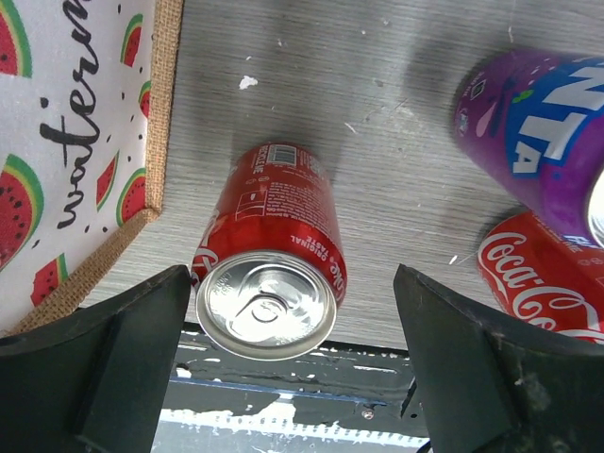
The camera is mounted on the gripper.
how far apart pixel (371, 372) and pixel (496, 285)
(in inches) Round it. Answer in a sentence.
The 3D distance between pixel (371, 372) and pixel (496, 285) comes to 6 inches.
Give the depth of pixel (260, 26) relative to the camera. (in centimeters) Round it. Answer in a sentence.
Pixel (260, 26) has a depth from the camera of 19 centimeters.
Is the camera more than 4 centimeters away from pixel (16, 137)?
yes
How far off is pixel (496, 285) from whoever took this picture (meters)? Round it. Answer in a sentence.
The depth of pixel (496, 285) is 0.23 meters.
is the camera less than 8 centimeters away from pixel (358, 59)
no
